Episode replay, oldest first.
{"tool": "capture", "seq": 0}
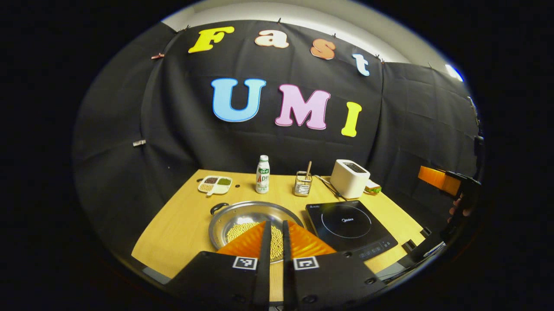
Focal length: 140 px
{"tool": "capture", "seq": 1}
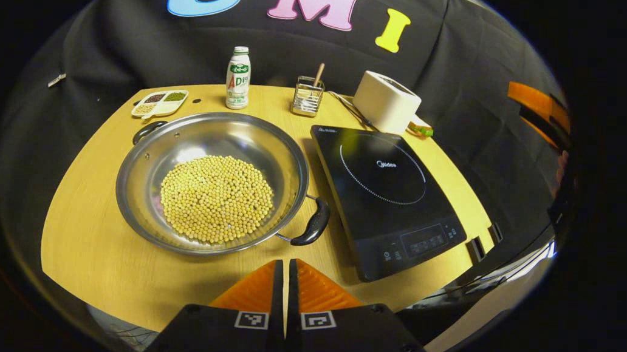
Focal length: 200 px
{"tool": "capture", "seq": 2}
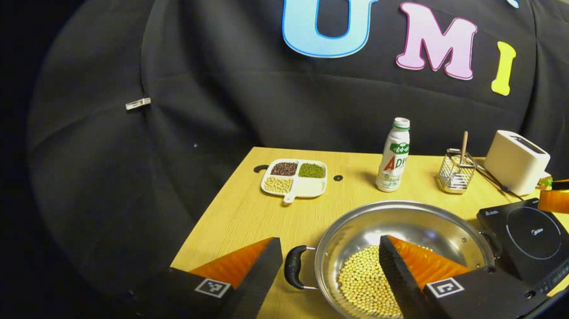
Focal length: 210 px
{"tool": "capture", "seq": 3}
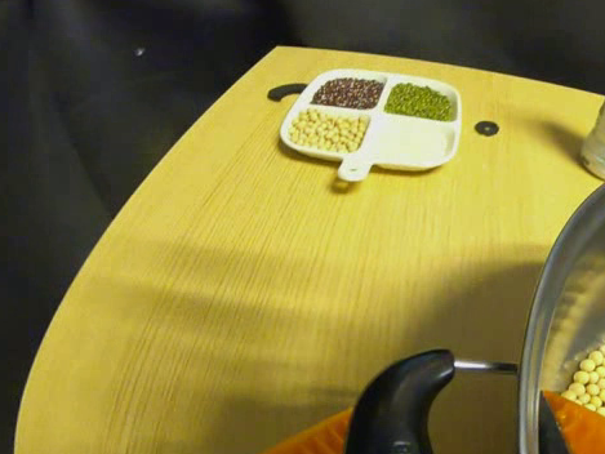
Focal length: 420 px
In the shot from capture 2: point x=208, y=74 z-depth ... 60.5 cm.
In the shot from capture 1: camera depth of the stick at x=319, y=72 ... 52.5 cm.
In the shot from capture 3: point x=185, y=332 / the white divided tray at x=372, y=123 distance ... 24.8 cm.
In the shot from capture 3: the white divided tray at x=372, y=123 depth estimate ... 35.4 cm.
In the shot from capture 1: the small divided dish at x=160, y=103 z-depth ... 39.7 cm.
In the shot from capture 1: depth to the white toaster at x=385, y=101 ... 52.0 cm.
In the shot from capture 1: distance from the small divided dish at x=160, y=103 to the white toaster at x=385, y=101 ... 67.3 cm.
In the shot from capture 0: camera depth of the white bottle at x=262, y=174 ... 63.0 cm.
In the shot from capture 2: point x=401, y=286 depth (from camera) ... 7.6 cm.
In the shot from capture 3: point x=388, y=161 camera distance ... 32.2 cm.
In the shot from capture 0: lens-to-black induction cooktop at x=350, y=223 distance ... 40.3 cm.
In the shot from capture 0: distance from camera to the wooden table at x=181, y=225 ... 36.2 cm.
